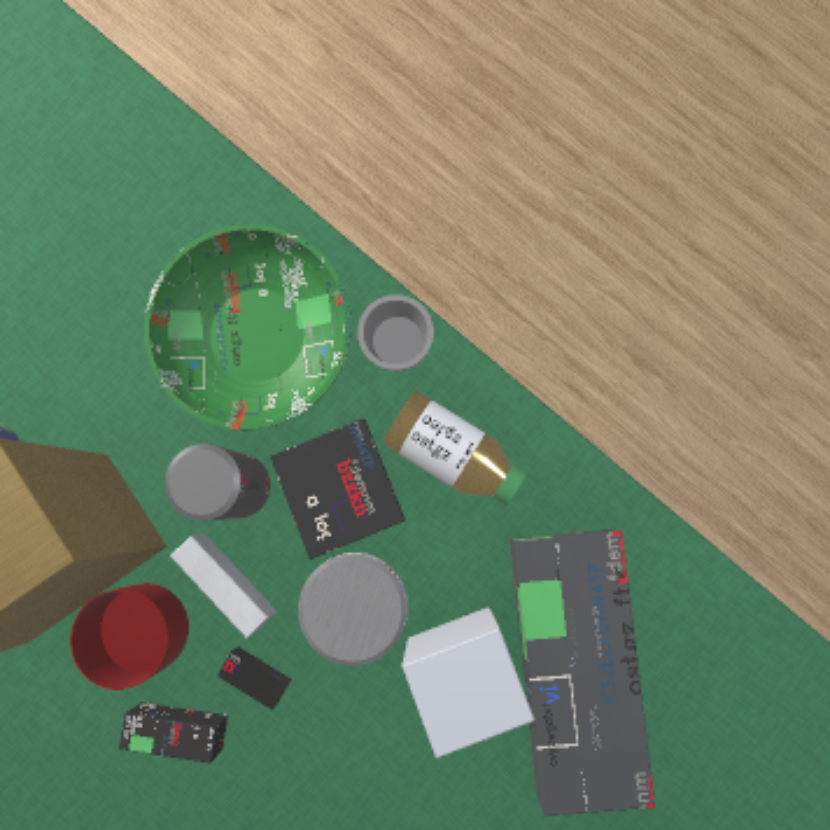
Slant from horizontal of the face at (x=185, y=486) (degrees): 0 deg
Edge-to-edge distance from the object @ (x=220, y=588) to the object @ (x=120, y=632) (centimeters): 2.8cm
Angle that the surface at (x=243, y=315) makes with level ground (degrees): 0 deg
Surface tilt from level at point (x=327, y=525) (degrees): 0 deg
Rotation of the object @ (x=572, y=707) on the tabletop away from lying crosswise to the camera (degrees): 85 deg
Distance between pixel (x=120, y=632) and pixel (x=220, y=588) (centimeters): 10.8cm
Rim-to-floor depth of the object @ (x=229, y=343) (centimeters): 4.5cm
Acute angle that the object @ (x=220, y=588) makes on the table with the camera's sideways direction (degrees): 45 deg
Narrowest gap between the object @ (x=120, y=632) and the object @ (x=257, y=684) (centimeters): 3.7cm
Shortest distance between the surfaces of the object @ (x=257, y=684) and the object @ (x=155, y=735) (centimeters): 2.8cm
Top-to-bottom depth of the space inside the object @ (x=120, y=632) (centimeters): 6.3cm
